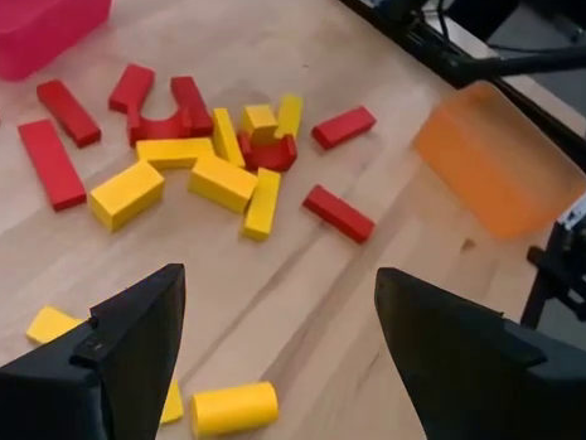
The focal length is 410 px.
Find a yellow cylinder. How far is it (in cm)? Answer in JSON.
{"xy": [236, 409], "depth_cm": 29.5}
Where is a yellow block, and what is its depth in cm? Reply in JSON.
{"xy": [130, 192], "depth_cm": 35.2}
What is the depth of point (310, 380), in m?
0.346
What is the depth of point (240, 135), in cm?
42.9
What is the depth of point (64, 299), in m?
0.323
